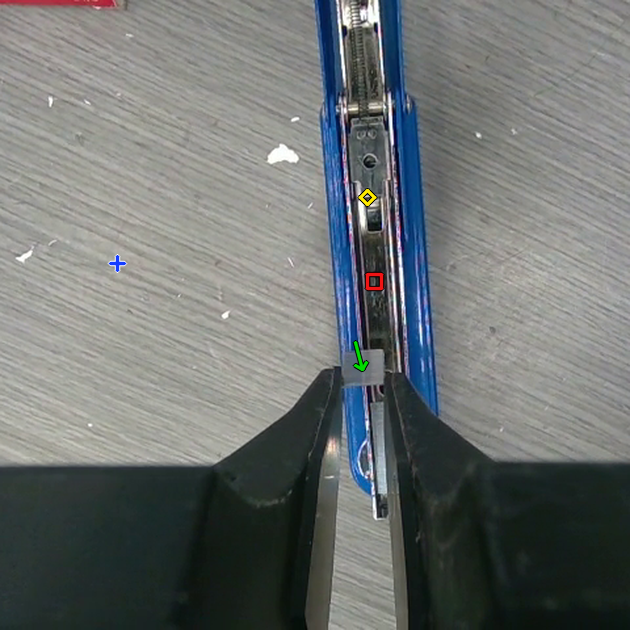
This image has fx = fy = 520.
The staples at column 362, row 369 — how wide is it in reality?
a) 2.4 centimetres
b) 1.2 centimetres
b)

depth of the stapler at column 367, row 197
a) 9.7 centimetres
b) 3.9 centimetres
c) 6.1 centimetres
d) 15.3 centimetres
d)

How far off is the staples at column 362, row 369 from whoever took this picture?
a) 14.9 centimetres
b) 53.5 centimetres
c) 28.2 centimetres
a)

